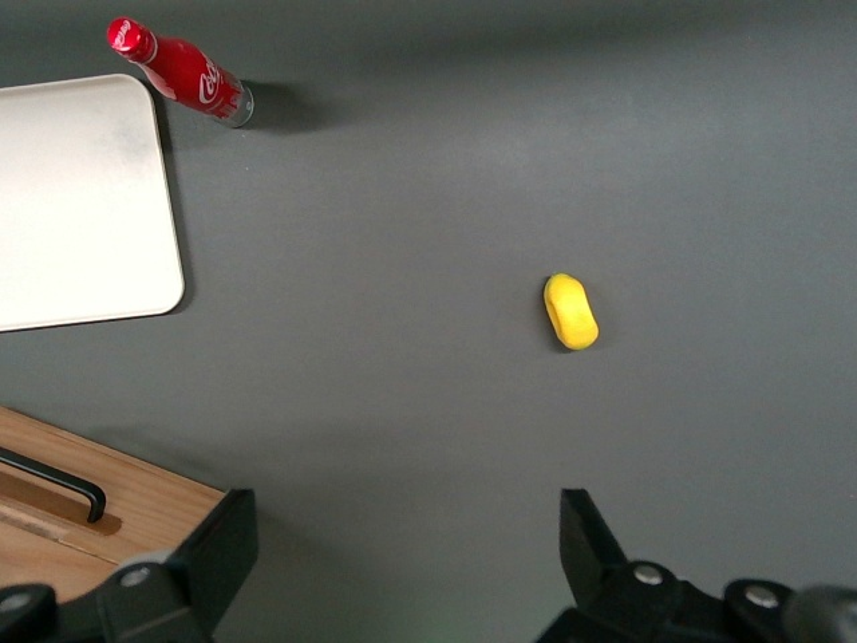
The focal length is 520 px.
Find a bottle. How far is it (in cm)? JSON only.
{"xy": [177, 67], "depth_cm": 43.3}
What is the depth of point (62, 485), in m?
0.544
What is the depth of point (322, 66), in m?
0.561
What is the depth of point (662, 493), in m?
0.619
